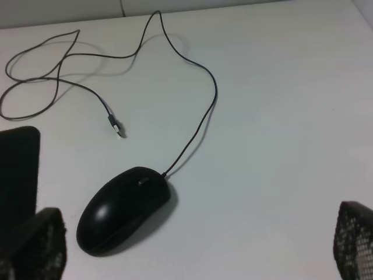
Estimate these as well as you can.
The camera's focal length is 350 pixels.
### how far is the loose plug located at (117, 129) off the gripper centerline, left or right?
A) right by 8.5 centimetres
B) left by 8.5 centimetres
B

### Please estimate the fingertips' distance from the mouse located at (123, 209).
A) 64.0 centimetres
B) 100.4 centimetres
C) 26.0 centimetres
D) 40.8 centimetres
C

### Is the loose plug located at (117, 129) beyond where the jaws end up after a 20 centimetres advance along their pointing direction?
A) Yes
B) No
A

